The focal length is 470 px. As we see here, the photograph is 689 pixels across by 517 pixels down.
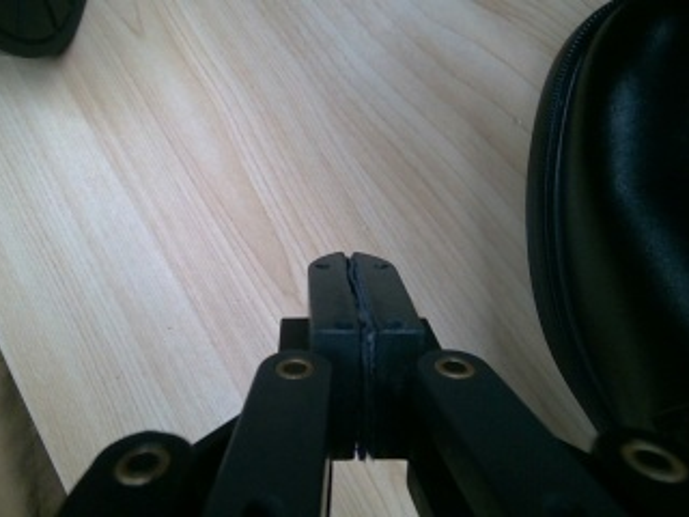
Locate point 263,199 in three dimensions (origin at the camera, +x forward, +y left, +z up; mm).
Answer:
(193, 34, 25)

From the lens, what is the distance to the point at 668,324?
15.3cm

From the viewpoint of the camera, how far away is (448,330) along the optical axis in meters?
0.181

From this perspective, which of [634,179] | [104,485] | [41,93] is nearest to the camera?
[104,485]

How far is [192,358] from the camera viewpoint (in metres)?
0.185

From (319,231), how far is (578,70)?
10.8cm

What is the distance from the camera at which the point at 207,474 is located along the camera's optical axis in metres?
0.059

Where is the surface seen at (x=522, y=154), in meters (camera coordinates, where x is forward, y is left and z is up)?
(0.189, -0.069, 0.041)

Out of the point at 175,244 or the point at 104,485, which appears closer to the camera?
the point at 104,485

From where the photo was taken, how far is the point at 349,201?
191 millimetres

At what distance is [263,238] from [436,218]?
6.9 cm

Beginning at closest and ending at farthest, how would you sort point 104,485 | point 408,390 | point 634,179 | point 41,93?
point 104,485, point 408,390, point 634,179, point 41,93

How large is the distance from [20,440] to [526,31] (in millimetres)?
294

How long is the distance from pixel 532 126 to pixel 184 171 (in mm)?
141

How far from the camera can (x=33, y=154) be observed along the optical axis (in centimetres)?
20.4

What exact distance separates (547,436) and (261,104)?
178 millimetres

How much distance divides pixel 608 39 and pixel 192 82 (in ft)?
0.531

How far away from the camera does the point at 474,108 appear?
0.193m

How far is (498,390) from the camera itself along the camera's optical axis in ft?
0.220

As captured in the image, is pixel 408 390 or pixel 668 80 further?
pixel 668 80

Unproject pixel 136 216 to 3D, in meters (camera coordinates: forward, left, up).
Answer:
(0.196, 0.090, 0.018)

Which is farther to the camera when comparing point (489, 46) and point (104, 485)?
point (489, 46)

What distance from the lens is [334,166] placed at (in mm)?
194
